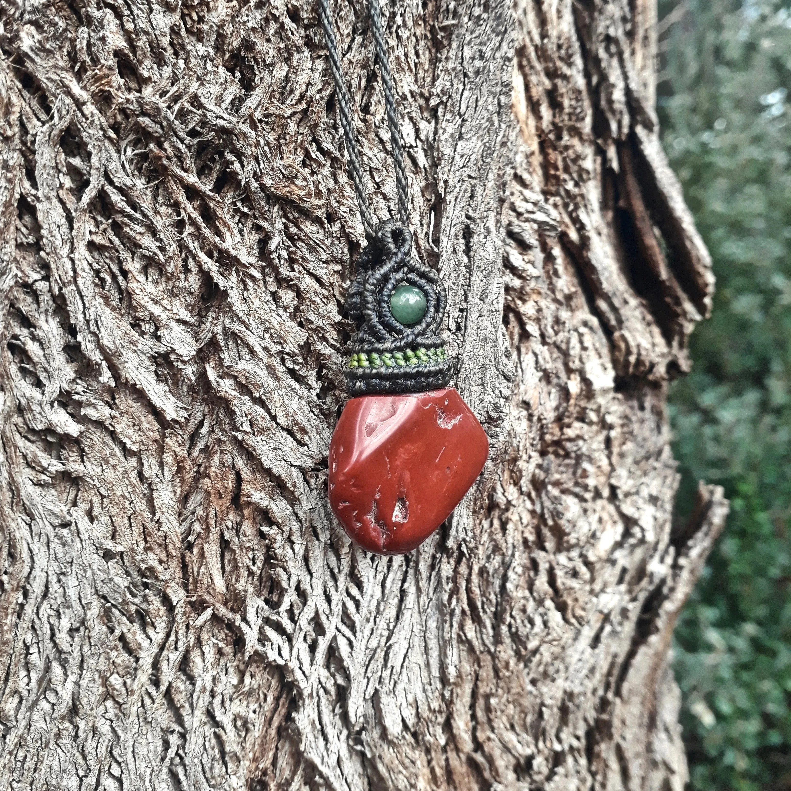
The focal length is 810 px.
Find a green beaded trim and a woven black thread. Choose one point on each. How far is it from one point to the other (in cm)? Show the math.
Green beaded trim: pixel (397, 358), depth ≈ 13.3 cm
Woven black thread: pixel (382, 323), depth ≈ 13.6 cm
Gap in the image plane ≈ 0.7 cm
Depth gap = 13.6 − 13.3 = 0.3 cm
Total distance = √(gap in the image plane² + depth gap²) = √(0.7² + 0.3²) = 0.8 cm
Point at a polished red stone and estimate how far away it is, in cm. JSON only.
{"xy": [402, 467], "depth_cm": 13.2}
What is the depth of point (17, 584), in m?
0.14
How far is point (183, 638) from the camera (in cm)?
14.1
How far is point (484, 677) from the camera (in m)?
0.16
